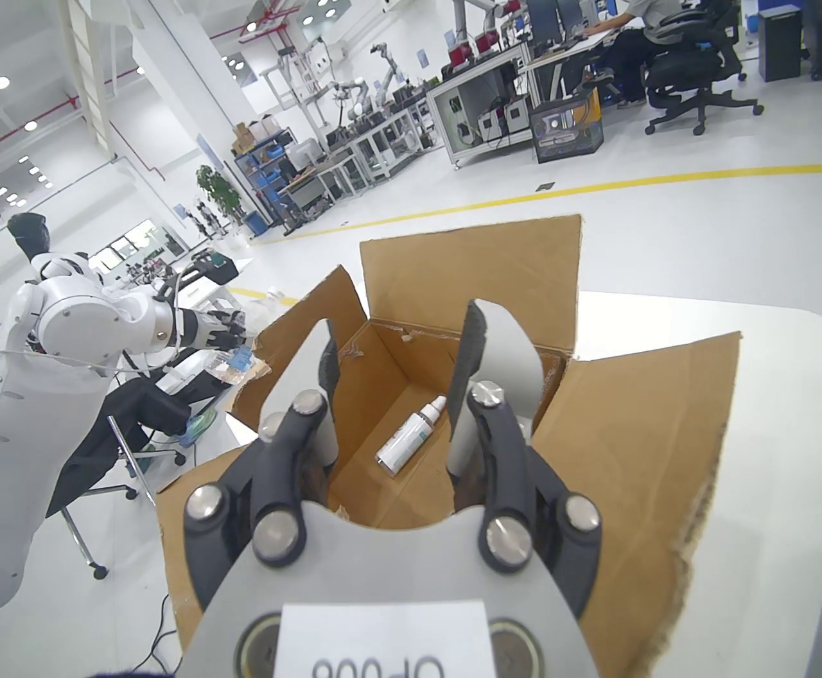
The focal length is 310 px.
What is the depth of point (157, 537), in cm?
140.9
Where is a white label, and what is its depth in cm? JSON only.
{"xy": [420, 639], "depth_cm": 4.4}
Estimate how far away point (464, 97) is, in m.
3.073
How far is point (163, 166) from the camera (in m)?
5.341
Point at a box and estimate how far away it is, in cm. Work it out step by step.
Location: (566, 128)
Endpoints: (532, 132), (600, 119)
Size in pixels = √((600 − 532)² + (132 − 119)²) = 69 px
Real size ≈ 50.5 cm
Depth = focal length × real size / size in pixels = 310 × 50.5 / 69 = 226.9 cm
